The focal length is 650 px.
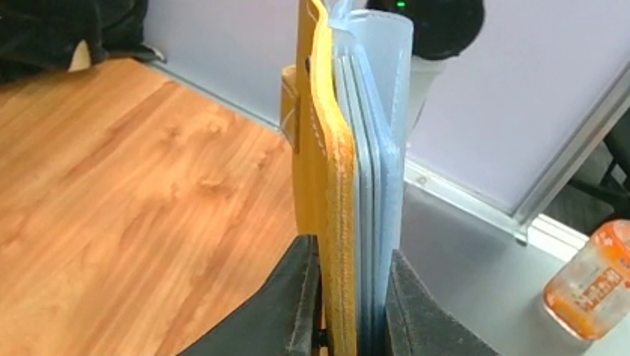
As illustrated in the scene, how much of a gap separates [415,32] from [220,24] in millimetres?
548

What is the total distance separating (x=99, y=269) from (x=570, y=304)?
0.575 meters

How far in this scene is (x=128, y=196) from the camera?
74.9cm

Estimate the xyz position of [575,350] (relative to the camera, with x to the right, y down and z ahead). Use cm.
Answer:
(34.1, 22.7, 83.0)

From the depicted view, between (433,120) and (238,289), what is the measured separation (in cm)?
41.0

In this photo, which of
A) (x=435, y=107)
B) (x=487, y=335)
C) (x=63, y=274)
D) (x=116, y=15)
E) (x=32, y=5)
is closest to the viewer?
(x=63, y=274)

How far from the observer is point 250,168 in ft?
2.804

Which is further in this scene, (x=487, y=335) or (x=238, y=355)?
(x=487, y=335)

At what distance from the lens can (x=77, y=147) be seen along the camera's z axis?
771 mm

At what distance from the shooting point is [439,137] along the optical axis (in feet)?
3.168

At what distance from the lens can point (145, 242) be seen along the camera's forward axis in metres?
0.710

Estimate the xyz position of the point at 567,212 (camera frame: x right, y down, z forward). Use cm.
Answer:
(103.4, 14.1, 259.2)

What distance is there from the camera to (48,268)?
0.647 meters

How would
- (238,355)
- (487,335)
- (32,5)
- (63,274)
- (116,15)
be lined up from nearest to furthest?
(238,355)
(63,274)
(32,5)
(487,335)
(116,15)

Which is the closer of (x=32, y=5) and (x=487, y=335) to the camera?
(x=32, y=5)

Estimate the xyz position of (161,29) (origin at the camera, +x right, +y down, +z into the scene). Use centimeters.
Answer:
(-23.0, -22.5, 99.5)

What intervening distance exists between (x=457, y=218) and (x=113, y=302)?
1.674 feet

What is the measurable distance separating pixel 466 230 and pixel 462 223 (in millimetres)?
15

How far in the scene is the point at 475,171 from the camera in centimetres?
98.1

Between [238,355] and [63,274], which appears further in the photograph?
[63,274]

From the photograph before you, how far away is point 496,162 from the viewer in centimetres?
96.0

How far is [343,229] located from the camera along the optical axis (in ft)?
0.344

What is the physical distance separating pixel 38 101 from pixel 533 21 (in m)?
0.627
